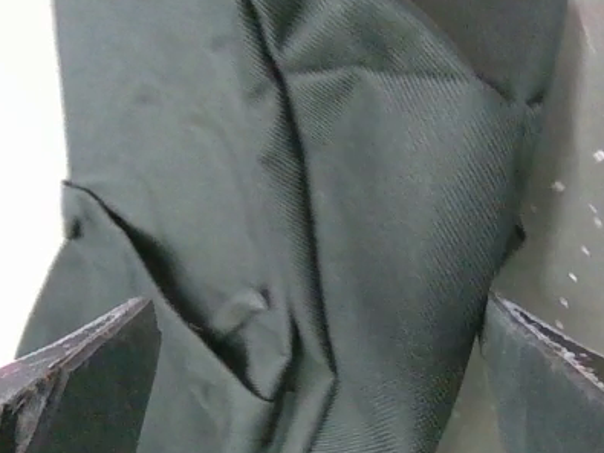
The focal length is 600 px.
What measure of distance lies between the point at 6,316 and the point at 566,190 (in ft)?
2.455

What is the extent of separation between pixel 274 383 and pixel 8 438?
0.152 m

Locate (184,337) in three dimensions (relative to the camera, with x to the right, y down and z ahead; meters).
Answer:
(-0.052, 0.049, 0.267)

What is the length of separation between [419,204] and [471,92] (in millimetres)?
31

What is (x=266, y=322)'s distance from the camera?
0.234m

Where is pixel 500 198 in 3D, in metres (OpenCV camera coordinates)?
(0.048, -0.007, 0.142)

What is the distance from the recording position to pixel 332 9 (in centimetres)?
17.8

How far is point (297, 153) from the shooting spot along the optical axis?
0.197m

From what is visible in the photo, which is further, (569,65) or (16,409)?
(569,65)

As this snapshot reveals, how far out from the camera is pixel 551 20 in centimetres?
17.0

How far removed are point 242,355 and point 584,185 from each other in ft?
0.474

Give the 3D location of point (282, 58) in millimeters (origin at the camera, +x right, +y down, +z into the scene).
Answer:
(-6, -55, 197)

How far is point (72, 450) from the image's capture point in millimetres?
100

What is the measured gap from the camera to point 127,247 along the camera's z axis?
303mm

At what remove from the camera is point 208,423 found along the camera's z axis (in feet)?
0.874

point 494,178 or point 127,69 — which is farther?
point 127,69

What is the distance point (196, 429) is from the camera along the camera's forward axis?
0.272 m

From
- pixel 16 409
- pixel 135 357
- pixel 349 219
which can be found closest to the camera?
pixel 16 409

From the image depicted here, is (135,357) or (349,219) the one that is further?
(349,219)

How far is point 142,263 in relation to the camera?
0.964ft

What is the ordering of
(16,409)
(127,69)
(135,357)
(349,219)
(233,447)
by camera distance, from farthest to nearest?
(127,69) → (233,447) → (349,219) → (135,357) → (16,409)

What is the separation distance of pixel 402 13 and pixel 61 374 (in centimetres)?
12.1
